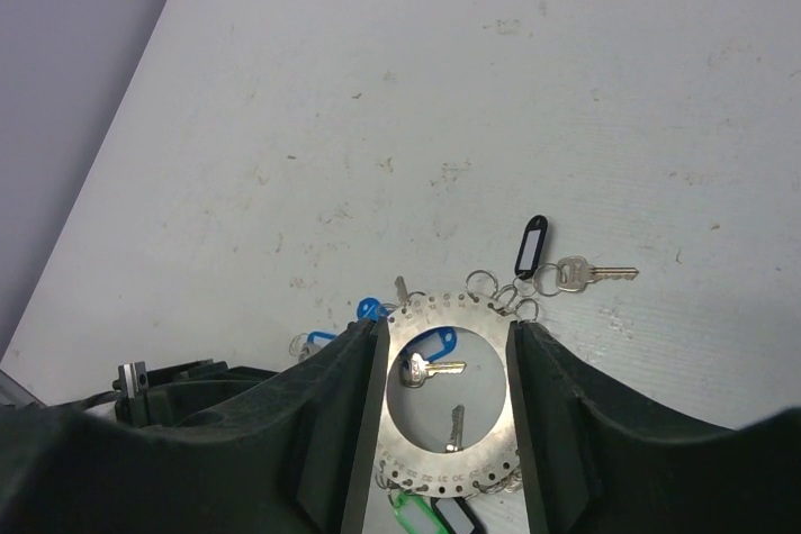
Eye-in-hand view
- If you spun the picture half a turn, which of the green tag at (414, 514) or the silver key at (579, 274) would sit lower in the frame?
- The silver key.
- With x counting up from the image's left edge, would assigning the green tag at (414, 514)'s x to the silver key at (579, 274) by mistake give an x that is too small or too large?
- Too small.
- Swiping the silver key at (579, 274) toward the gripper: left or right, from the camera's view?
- Left.
